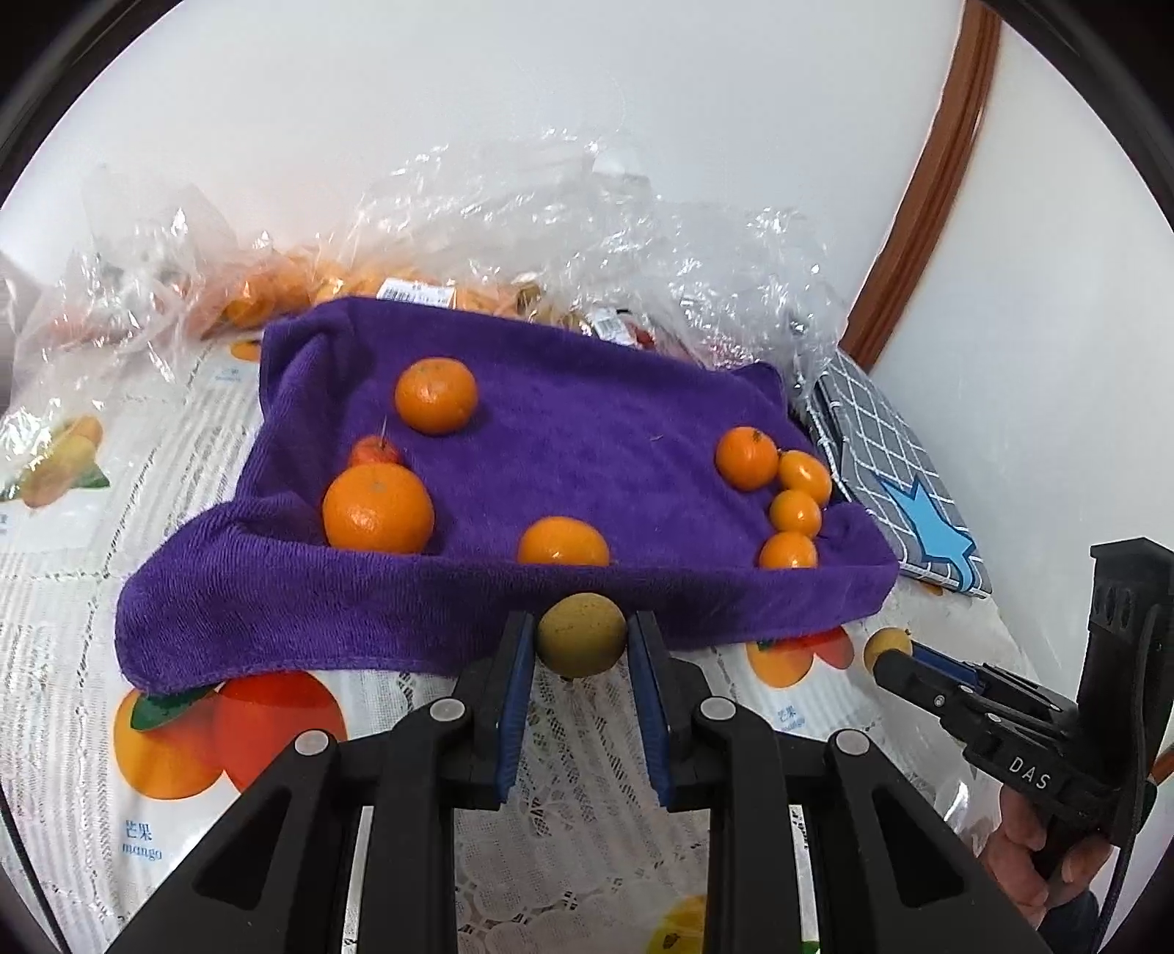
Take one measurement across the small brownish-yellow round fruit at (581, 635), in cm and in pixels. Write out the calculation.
Physical span ~ 2.4 cm
Opposite edges: (581, 593), (581, 678)
Span in the image = 678 - 593 = 85 px
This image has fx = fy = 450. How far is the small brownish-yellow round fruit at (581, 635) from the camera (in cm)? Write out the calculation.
Distance from the camera = focal length * physical span / span in the image = 450 * 2.4 / 85 = 12.7 cm
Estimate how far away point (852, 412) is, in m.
0.406
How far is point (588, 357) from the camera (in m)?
0.305
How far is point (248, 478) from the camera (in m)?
0.117
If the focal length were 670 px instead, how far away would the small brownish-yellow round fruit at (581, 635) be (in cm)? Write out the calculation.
Distance from the camera = focal length * physical span / span in the image = 670 * 2.4 / 85 = 18.9 cm
